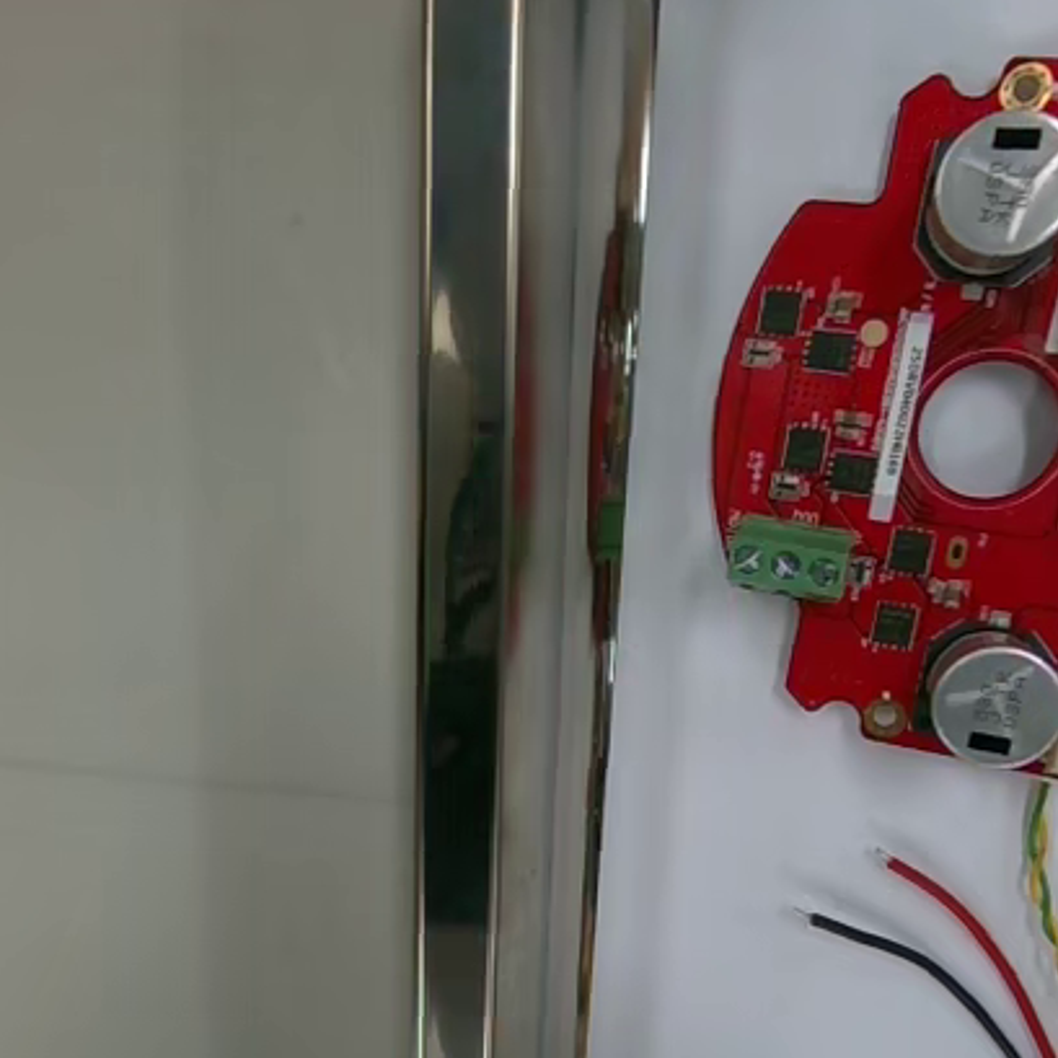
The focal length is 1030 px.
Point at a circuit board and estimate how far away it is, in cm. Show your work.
Pixel: (1054, 215)
Endpoints: (945, 78), (945, 751)
Size in the image = 751 − 78 = 673 px
Actual size ≈ 8.7 cm
Distance = focal length × actual size / size in the image = 1030 × 8.7 / 673 = 13.3 cm
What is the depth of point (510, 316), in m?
0.123
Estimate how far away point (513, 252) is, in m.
0.121
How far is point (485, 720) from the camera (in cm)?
13.4
